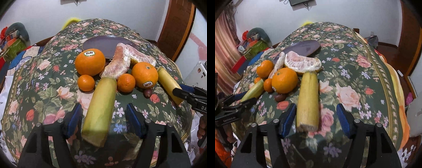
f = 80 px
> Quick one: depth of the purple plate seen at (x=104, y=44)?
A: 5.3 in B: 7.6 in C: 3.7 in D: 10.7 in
D
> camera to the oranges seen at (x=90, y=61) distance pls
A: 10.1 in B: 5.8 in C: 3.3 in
B
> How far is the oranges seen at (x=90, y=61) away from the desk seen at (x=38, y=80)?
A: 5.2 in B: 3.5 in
A
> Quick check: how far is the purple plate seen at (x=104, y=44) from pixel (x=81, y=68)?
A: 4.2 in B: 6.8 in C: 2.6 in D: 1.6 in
B
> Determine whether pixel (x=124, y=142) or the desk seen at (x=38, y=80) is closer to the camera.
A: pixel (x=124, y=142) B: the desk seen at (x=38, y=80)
A
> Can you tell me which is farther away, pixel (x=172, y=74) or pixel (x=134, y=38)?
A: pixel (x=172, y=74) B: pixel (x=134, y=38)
B
